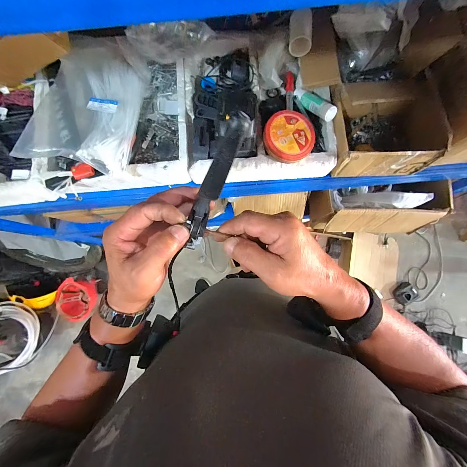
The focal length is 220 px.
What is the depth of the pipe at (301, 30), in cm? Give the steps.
Opposite edges: (301, 9), (299, 57)
Physical size ~ 10.0 cm
Size in pixels = sqrt((301 - 299)**2 + (57 - 9)**2) = 48 px
Distance = focal length * physical size / size in pixels = 220 * 10.0 / 48 = 45.8 cm
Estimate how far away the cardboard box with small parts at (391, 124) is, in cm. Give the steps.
Opposite edges: (333, 126), (450, 127)
Physical size ~ 24.8 cm
Size in pixels = sqrt((450 - 333)**2 + (127 - 126)**2) = 117 px
Distance = focal length * physical size / size in pixels = 220 * 24.8 / 117 = 46.6 cm
